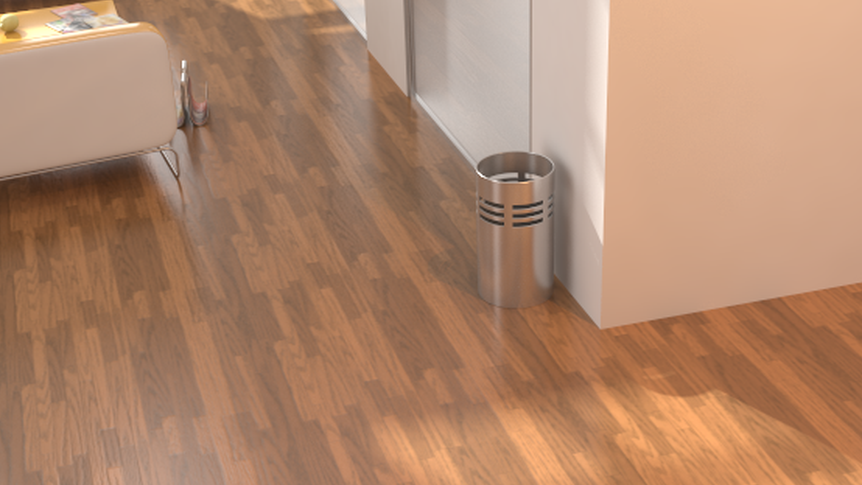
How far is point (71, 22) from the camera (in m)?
7.107
